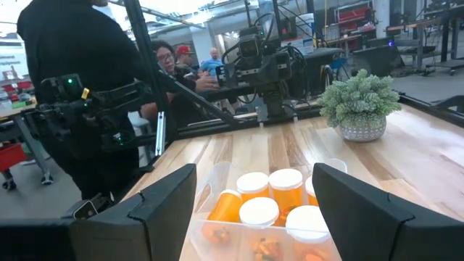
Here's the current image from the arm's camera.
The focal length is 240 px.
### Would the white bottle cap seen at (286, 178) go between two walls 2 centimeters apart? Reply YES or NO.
NO

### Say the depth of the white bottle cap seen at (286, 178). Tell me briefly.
The z-distance from the camera to the white bottle cap seen at (286, 178) is 32.0 centimeters.

